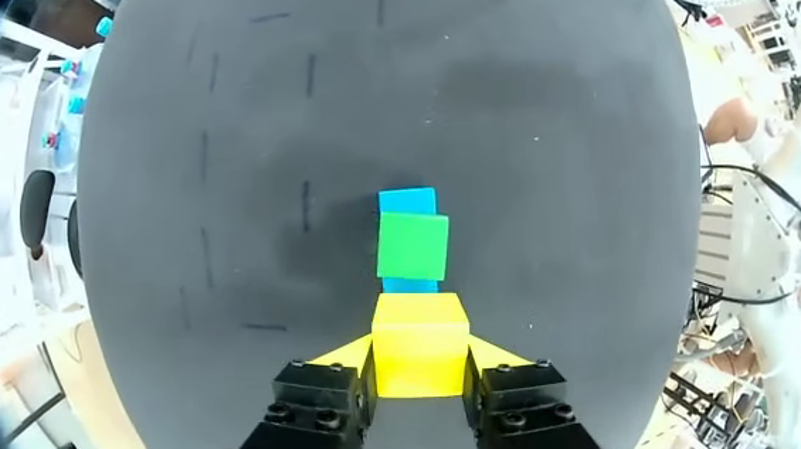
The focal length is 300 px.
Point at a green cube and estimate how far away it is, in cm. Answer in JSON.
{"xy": [413, 240], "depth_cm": 13.1}
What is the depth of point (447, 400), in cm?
20.5
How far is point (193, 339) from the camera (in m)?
0.182
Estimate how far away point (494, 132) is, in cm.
19.1
